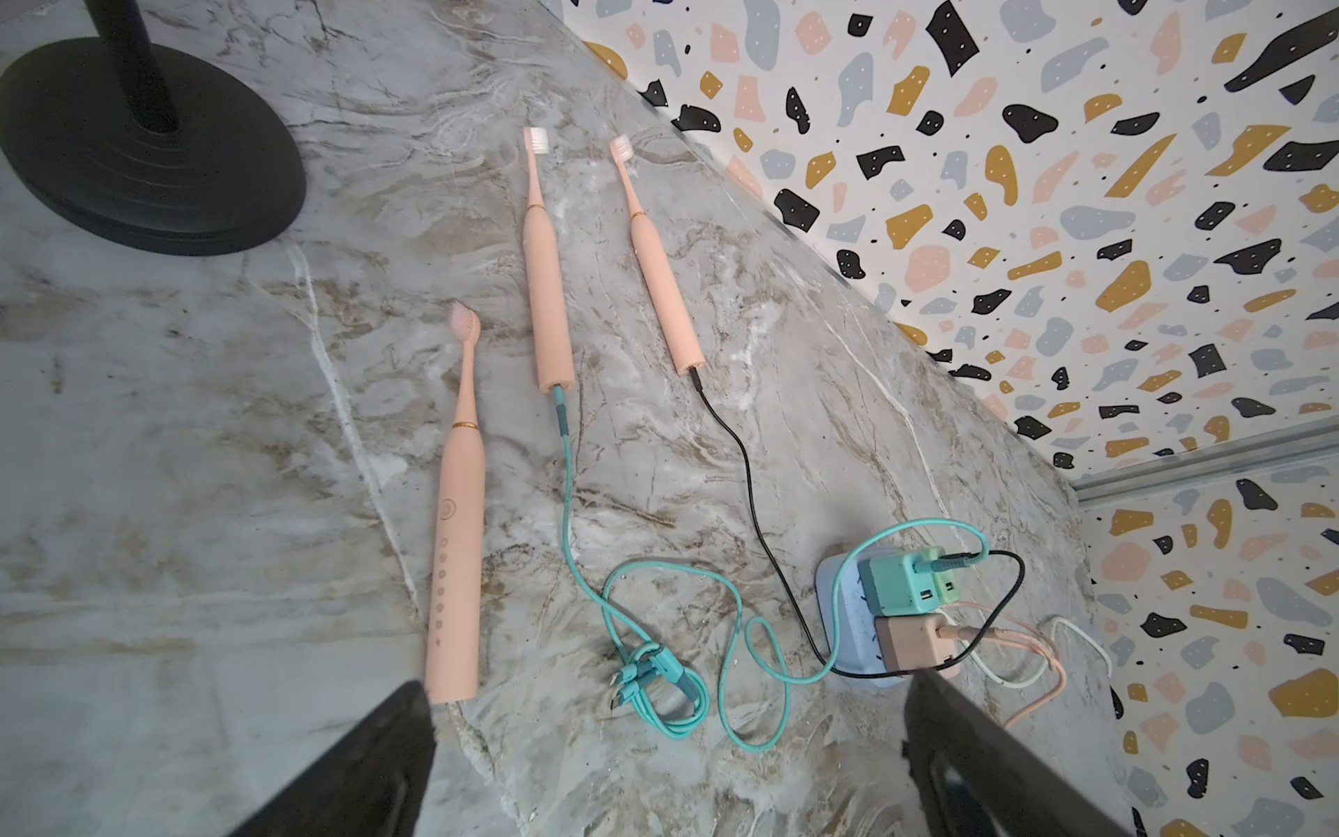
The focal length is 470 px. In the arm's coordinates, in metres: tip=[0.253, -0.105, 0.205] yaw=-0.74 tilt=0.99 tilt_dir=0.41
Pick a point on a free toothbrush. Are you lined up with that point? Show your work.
Free toothbrush: pixel (455, 564)
Going straight down, the gripper lands at: (474, 671)
Offset right in the picture: about -0.017 m
Offset up in the picture: about 0.047 m
Picture right, in the arm's axes = (cos(yaw), sin(yaw)) = (cos(-0.74), sin(-0.74)) = (0.738, -0.674)
Picture up, in the arm's axes = (-sin(yaw), cos(yaw)) = (0.674, 0.738)
Move = offset right * picture right + offset up * picture up = -0.017 * (0.738, -0.674) + 0.047 * (0.674, 0.738) = (0.019, 0.046) m
New position = tip + move = (0.253, -0.105) + (0.019, 0.046) = (0.272, -0.059) m
Distance to move = sqrt(0.019^2 + 0.046^2) = 0.050 m
Lined up (within 0.02 m)? 0.050 >= 0.02, so no
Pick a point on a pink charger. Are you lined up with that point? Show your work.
Pink charger: pixel (909, 641)
Going straight down, the gripper lands at: (474, 671)
Offset right in the picture: about 0.294 m
Offset up in the picture: about 0.012 m
Picture right, in the arm's axes = (cos(yaw), sin(yaw)) = (cos(-0.74), sin(-0.74)) = (0.738, -0.674)
Picture up, in the arm's axes = (-sin(yaw), cos(yaw)) = (0.674, 0.738)
Move = offset right * picture right + offset up * picture up = 0.294 * (0.738, -0.674) + 0.012 * (0.674, 0.738) = (0.225, -0.189) m
New position = tip + move = (0.253, -0.105) + (0.225, -0.189) = (0.478, -0.294) m
Distance to move = sqrt(0.225^2 + (-0.189)^2) = 0.294 m
Lined up (within 0.02 m)? 0.294 >= 0.02, so no
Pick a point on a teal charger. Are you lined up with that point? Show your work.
Teal charger: pixel (893, 583)
Going straight down, the gripper lands at: (474, 671)
Offset right in the picture: about 0.282 m
Offset up in the picture: about 0.050 m
Picture right, in the arm's axes = (cos(yaw), sin(yaw)) = (cos(-0.74), sin(-0.74)) = (0.738, -0.674)
Picture up, in the arm's axes = (-sin(yaw), cos(yaw)) = (0.674, 0.738)
Move = offset right * picture right + offset up * picture up = 0.282 * (0.738, -0.674) + 0.050 * (0.674, 0.738) = (0.242, -0.153) m
New position = tip + move = (0.253, -0.105) + (0.242, -0.153) = (0.495, -0.258) m
Distance to move = sqrt(0.242^2 + (-0.153)^2) = 0.286 m
Lined up (within 0.02 m)? 0.286 >= 0.02, so no
